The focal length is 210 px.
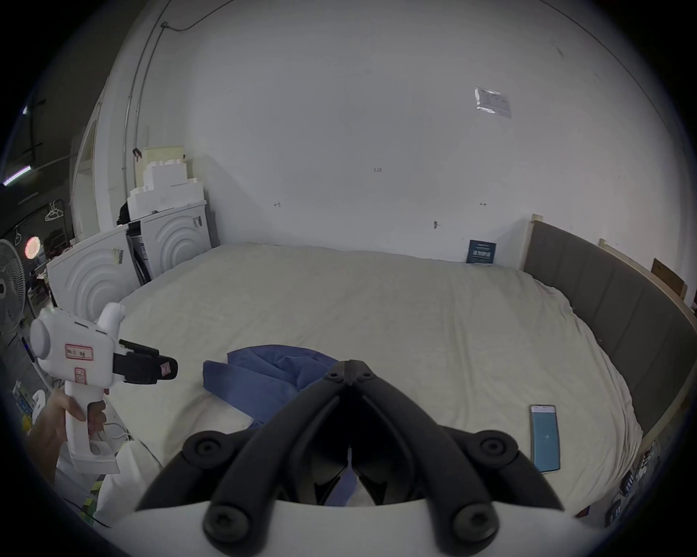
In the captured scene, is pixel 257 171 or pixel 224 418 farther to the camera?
pixel 257 171

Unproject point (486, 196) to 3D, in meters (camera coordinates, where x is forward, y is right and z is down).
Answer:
(0.923, 0.772, -0.463)

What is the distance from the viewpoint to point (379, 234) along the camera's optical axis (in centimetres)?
116.9

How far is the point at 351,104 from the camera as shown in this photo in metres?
0.885

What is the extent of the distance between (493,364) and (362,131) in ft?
3.906

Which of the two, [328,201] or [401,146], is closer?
[401,146]

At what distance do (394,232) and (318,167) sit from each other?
0.589 m

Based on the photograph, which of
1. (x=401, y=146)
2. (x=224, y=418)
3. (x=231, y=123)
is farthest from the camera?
(x=231, y=123)

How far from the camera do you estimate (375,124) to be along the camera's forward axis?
0.913m

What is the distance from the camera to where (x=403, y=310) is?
2.001 feet

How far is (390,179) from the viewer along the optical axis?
1.029m

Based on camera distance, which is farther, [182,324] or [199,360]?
[182,324]

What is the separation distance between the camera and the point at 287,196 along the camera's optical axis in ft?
3.954

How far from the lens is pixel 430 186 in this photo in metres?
0.992

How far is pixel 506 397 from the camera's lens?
0.305m

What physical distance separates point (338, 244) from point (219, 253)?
0.746 meters

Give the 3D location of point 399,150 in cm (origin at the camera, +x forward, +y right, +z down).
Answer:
(94.9, 27.3, -69.2)

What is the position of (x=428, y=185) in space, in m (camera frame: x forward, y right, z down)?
(0.991, 0.437, -0.507)

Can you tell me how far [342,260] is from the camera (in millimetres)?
1007

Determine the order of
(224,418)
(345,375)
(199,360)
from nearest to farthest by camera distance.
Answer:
(345,375), (224,418), (199,360)

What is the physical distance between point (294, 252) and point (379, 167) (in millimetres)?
665

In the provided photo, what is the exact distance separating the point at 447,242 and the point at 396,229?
30.7cm

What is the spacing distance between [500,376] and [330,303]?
0.520 meters
